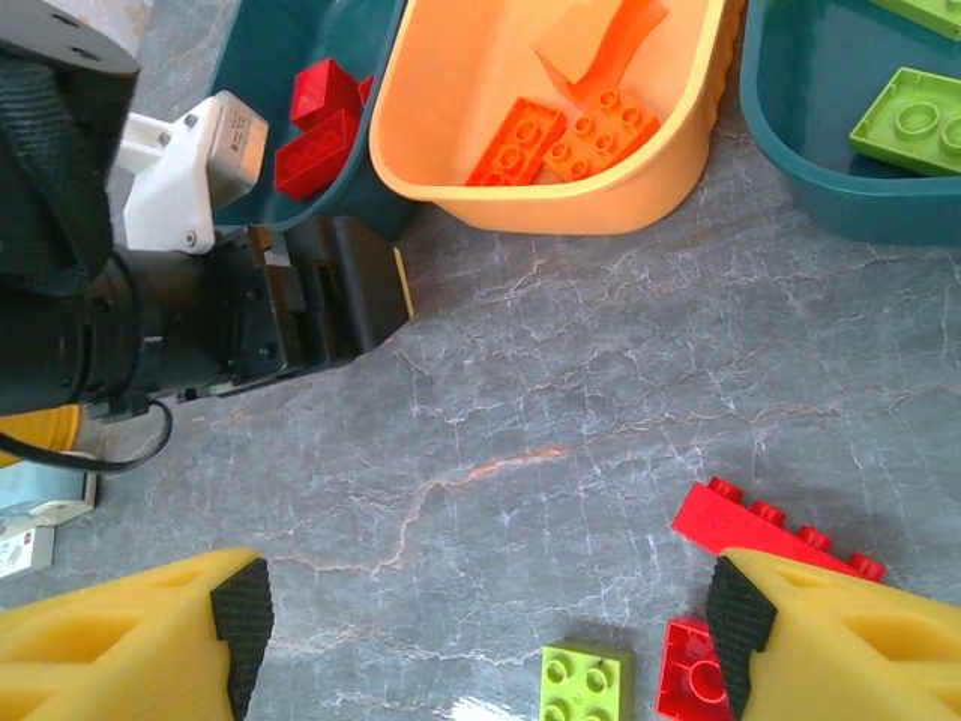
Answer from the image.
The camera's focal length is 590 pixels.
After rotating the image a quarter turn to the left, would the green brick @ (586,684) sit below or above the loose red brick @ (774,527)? below
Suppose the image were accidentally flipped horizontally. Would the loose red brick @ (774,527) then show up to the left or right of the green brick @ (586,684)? left
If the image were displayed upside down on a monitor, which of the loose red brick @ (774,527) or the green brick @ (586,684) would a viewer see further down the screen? the loose red brick
